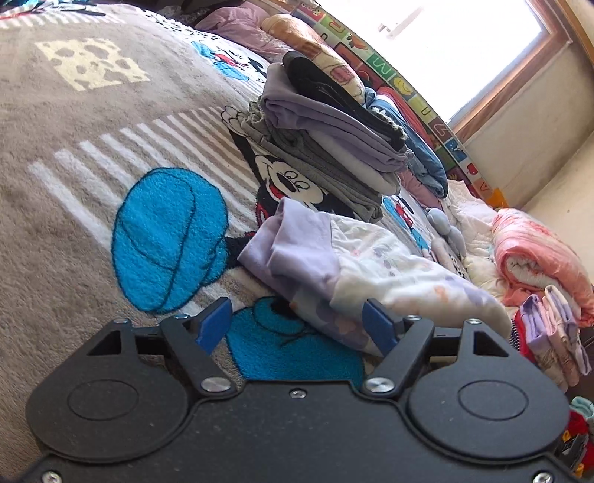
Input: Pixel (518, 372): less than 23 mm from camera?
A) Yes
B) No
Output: B
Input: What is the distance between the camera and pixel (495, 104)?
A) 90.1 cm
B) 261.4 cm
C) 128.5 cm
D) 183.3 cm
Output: C
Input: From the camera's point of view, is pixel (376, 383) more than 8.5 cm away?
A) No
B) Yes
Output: A
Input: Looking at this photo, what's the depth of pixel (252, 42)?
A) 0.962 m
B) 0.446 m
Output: A
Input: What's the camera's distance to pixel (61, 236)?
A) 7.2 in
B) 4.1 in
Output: B
